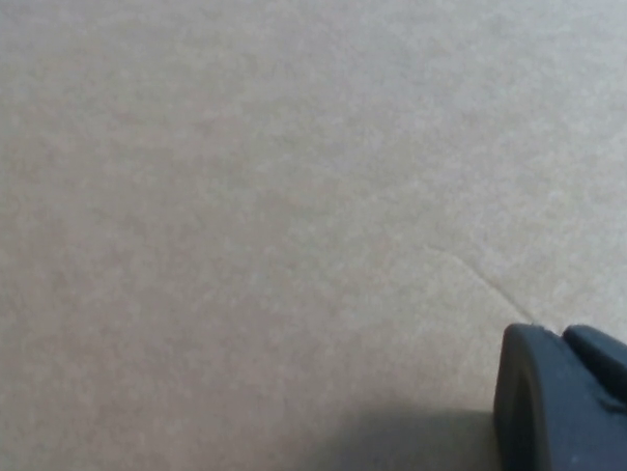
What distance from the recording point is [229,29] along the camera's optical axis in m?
0.196

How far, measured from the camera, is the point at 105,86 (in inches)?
6.89

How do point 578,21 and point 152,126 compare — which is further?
point 578,21

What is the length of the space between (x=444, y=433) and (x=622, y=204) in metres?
0.083

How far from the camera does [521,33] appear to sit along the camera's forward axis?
0.206 m

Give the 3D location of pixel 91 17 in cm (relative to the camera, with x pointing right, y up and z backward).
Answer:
(-6.8, 6.7, -19.5)

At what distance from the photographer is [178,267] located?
5.44 inches

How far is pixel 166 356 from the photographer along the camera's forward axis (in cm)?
12.5

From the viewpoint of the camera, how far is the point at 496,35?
20.4cm

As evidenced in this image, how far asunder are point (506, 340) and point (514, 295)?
0.089 ft

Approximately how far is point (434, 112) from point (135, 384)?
0.109 m

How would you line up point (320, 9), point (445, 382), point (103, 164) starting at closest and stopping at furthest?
point (445, 382)
point (103, 164)
point (320, 9)

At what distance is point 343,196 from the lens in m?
0.155

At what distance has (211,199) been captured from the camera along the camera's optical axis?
0.497 ft

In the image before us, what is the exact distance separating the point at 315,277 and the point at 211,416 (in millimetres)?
38

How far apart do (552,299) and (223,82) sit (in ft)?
0.345

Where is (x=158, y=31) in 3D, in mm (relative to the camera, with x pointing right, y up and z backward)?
(-47, 62, -193)

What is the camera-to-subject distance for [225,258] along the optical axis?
0.140 m

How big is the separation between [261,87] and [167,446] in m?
0.104

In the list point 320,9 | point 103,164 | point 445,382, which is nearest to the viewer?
point 445,382

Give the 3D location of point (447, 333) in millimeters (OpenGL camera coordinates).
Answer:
(28, -21, -132)

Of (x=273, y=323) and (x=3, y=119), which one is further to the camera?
(x=3, y=119)

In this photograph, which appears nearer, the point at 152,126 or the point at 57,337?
the point at 57,337
